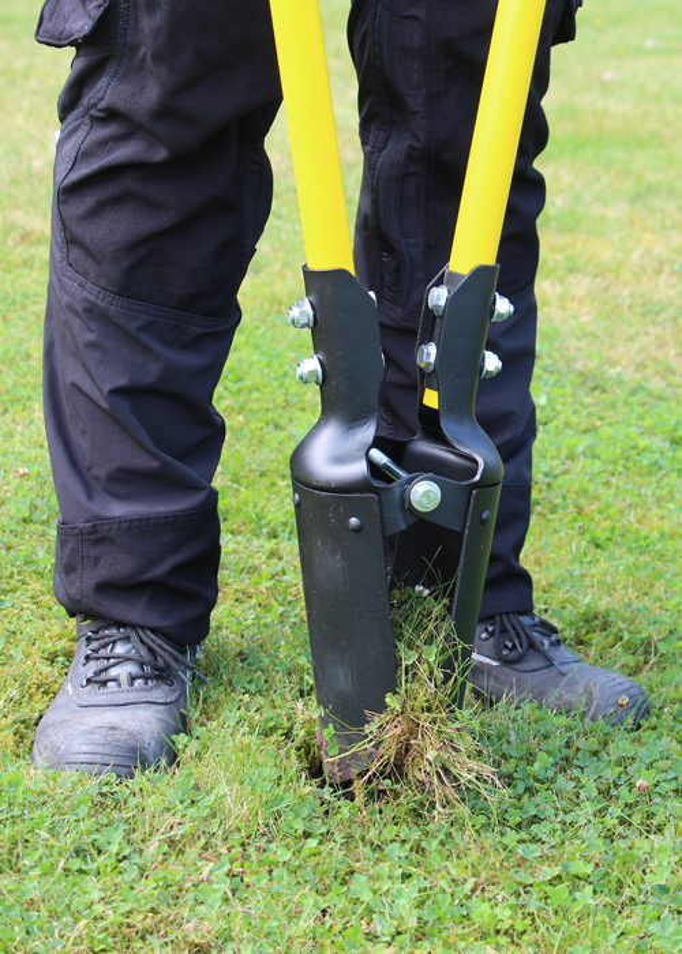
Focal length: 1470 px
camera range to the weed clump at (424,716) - 1.146 meters.
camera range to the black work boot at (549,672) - 1.370 meters.
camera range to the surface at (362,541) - 1.107 meters.
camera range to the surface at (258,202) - 1.286 meters.
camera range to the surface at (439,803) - 1.160 meters.
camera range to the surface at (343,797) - 1.191 meters.
